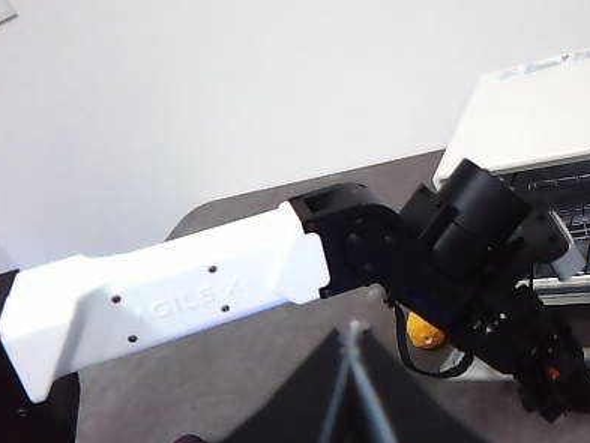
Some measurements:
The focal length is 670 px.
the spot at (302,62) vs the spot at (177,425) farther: the spot at (302,62)
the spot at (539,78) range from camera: 27.2 in
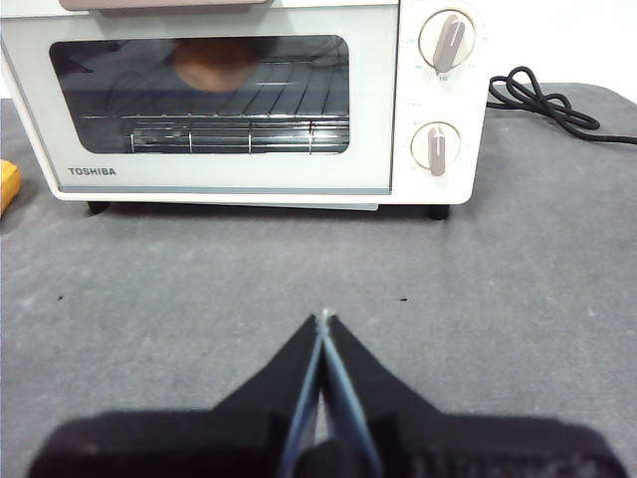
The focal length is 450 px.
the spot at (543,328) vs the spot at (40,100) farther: the spot at (40,100)
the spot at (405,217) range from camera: 15.9 in
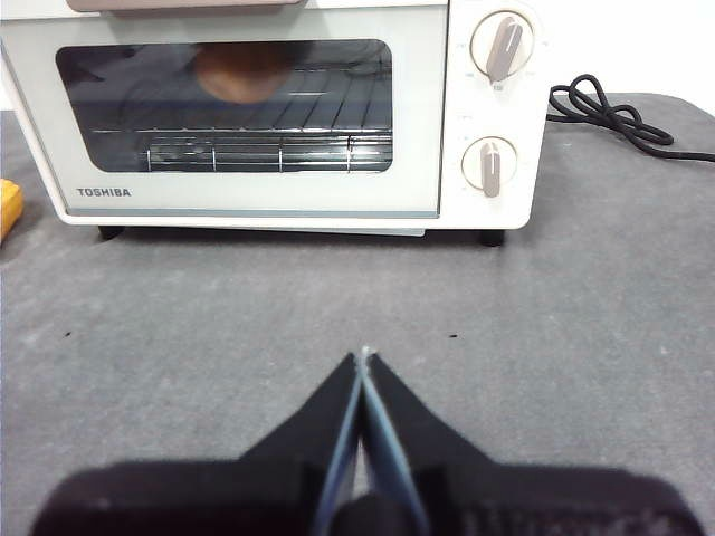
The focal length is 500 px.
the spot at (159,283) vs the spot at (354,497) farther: the spot at (159,283)
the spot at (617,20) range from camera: 26.9 in
